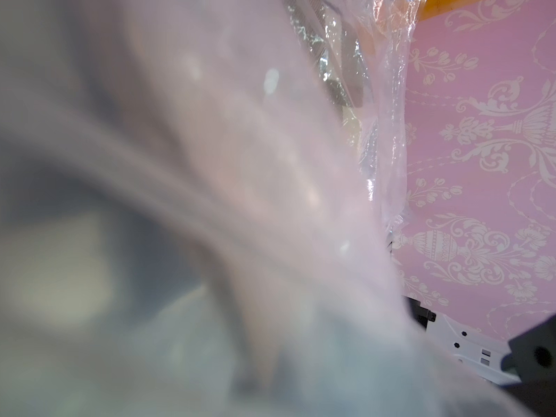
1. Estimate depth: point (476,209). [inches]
23.2 inches
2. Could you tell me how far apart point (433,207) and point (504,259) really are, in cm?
17.8 centimeters
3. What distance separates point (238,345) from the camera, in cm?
14.8 centimeters
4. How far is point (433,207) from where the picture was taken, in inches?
25.4 inches
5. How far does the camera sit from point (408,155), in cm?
65.0 centimeters
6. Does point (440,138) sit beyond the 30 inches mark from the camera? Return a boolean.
False
